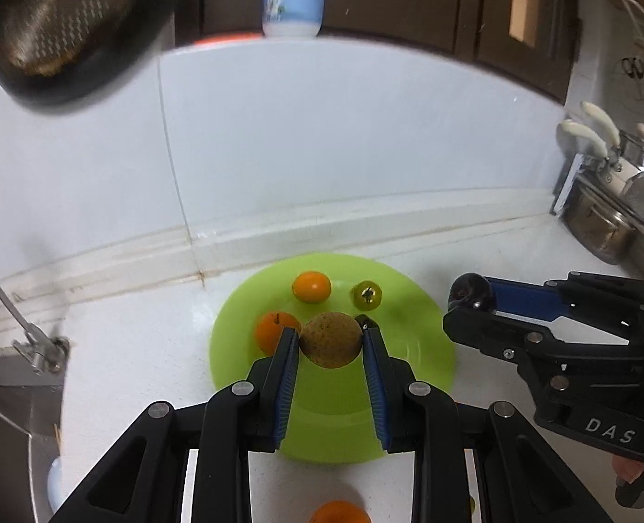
As the crow flies, the green plate at x=422, y=315 to the point at x=300, y=498 is 0.198 metres.
The distance between the camera and the green plate at x=422, y=315 comes out to 0.262 metres.
Measured from the camera, the round brown fruit at x=330, y=339 is 0.113 metres away.
As the crow flies, the round brown fruit at x=330, y=339 to the point at x=346, y=144 is 0.233 metres.
Measured in 3D, the distance from the point at x=384, y=399 to the point at x=106, y=394 is 0.267 metres.
Relative to the camera, the point at x=346, y=144 sits at a depth of 0.284 metres.
As far as I can tell, the point at x=106, y=394 is 0.190 metres from the camera.
